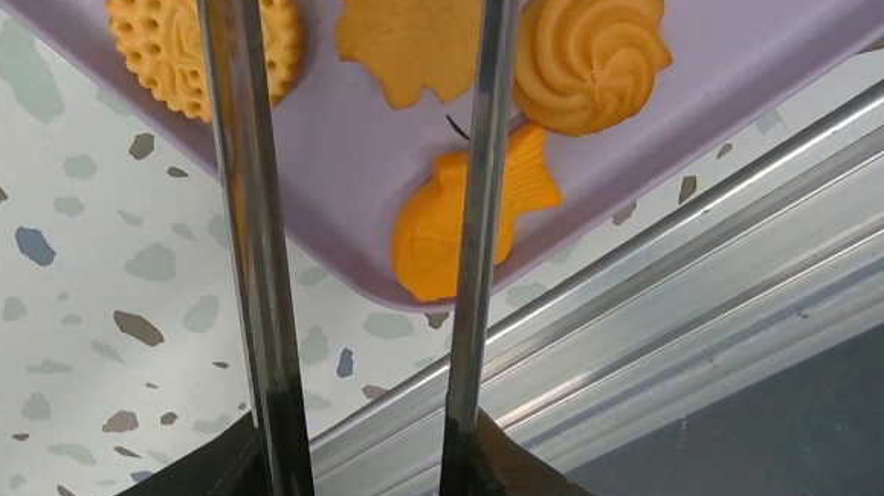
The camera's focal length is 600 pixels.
Which way must the round orange cookie @ x=148, y=5 move to reach the lilac tray @ x=770, y=6, left or right?
a) left
b) right
-> b
Would the fingertips move past the round orange cookie @ x=148, y=5 with the gripper advancing 4 centimetres?
a) No
b) Yes
-> a
